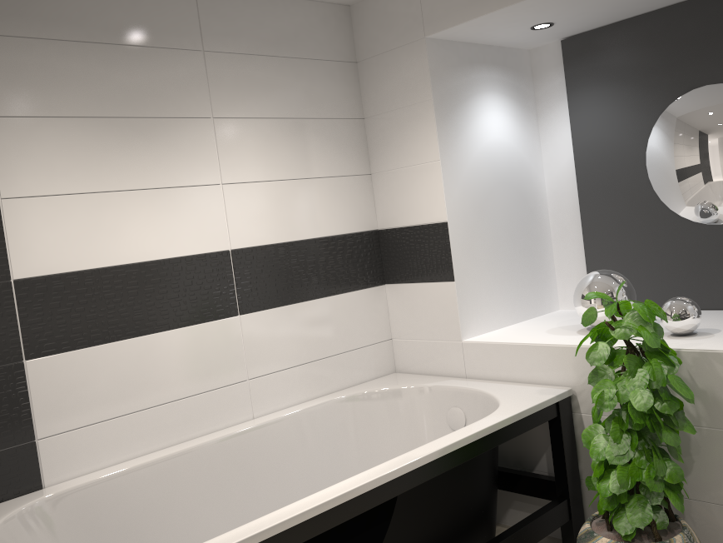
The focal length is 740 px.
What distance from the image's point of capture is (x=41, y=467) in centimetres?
254

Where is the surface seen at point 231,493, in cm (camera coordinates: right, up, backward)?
(-52, -88, -293)

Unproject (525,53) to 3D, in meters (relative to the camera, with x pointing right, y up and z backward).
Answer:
(0.86, 1.15, -3.89)

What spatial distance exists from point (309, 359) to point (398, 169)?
3.30 feet

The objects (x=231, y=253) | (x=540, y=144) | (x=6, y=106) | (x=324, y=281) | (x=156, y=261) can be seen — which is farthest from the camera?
(x=540, y=144)

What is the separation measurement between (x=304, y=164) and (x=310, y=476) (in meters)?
1.40

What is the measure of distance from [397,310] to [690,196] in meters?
1.46

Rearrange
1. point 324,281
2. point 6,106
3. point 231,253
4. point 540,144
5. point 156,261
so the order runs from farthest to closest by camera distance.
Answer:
point 540,144, point 324,281, point 231,253, point 156,261, point 6,106

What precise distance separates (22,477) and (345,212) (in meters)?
1.82

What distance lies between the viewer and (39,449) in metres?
2.54

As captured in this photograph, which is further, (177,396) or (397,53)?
(397,53)

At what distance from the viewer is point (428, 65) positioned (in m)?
3.35

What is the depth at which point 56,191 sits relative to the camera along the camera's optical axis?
2612mm

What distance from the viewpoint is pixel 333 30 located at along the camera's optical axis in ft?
11.7

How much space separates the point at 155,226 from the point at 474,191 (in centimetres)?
152

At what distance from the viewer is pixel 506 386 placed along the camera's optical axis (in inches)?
125

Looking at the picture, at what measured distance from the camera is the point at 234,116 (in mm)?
3152

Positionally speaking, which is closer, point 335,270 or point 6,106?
point 6,106

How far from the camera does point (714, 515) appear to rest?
2.70 meters

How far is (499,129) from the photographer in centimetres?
371

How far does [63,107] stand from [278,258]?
1.10m

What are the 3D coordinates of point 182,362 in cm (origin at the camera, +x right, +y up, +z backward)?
(-72, -36, -293)
